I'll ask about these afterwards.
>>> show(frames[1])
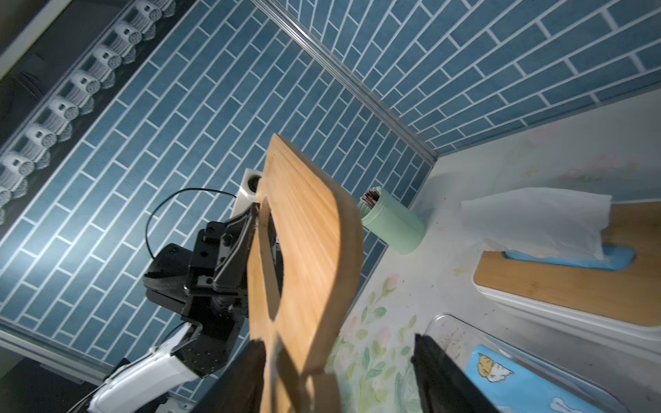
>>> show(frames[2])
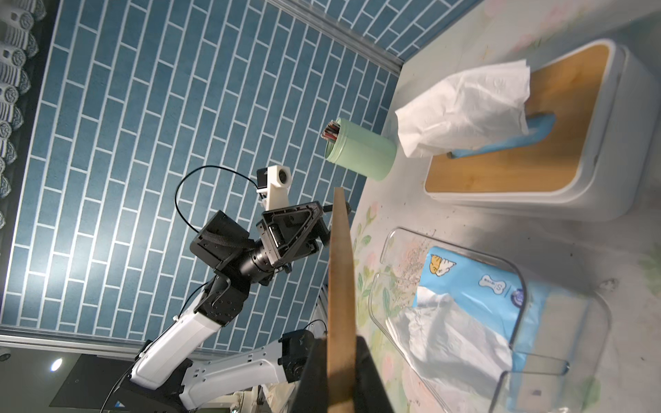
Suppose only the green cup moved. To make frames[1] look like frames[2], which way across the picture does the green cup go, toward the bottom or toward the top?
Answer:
toward the top
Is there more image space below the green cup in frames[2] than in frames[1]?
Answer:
yes
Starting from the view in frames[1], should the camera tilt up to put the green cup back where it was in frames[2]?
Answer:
no
